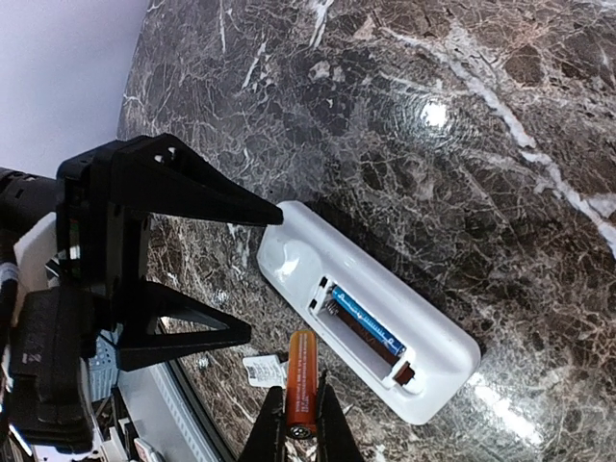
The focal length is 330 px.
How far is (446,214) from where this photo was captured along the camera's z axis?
128 mm

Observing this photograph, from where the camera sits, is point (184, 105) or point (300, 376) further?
point (184, 105)

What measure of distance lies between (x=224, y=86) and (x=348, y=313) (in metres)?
0.204

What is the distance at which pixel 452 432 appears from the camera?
0.123 meters

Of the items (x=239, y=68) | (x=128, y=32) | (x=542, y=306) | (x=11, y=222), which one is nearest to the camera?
(x=542, y=306)

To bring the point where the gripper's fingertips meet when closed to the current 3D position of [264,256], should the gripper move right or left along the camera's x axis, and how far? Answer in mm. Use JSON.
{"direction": "left", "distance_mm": 20}

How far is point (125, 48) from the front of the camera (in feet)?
1.606

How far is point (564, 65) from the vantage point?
84 millimetres

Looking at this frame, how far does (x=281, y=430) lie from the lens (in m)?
0.072

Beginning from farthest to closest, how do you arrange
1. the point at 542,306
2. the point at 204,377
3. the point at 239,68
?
the point at 204,377
the point at 239,68
the point at 542,306

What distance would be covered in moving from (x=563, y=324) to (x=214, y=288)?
249mm

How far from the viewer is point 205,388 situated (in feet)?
1.007

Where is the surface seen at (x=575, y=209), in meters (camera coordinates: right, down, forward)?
(0.098, -0.008, 0.088)

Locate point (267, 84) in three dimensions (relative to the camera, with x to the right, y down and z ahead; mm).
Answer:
(-22, -100, 208)

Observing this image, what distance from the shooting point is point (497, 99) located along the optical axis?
10.6cm

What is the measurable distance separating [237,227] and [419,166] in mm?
146

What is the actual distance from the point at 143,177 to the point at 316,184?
9.4 cm

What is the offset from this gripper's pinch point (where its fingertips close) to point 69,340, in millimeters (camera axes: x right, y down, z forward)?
(-68, -20, -16)

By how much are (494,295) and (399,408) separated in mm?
62

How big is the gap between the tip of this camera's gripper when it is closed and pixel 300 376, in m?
0.007

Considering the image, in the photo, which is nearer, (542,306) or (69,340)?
(69,340)

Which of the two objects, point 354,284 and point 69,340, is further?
point 354,284

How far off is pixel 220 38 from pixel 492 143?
246 millimetres

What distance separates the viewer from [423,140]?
5.21 inches

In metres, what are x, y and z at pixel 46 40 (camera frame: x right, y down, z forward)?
(-0.448, -0.339, 0.397)

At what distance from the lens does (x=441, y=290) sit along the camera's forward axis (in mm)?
130

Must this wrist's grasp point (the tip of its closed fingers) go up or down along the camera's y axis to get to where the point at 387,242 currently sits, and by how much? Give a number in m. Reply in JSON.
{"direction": "up", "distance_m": 0.047}
